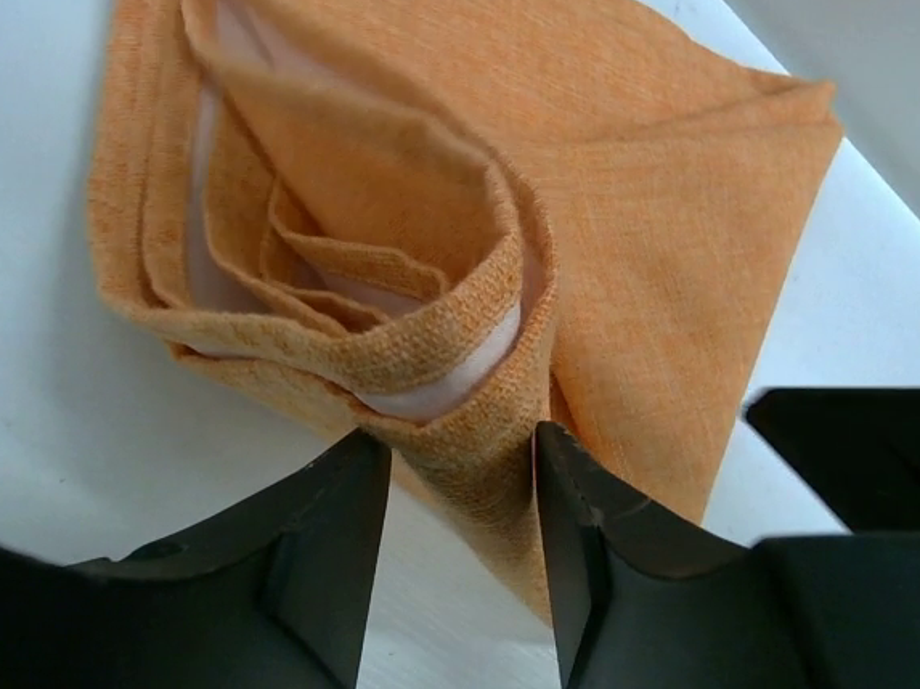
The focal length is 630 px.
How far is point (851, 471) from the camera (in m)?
0.17
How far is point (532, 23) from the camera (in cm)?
35.3
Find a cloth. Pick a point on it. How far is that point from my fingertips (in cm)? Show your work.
Where the fingertips would meet: at (470, 435), depth ≈ 14.9 cm
Cloth: at (511, 132), depth ≈ 32.1 cm
Ahead = object depth − fingertip depth = 32.1 − 14.9 = 17.2 cm
Right of the fingertips ≈ 1.4 cm
Down from the fingertips ≈ -13.6 cm
Distance = √(ahead² + right² + down²) = √(17.2² + 1.4² + (-13.6)²) = 22.0 cm
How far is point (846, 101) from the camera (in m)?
0.54
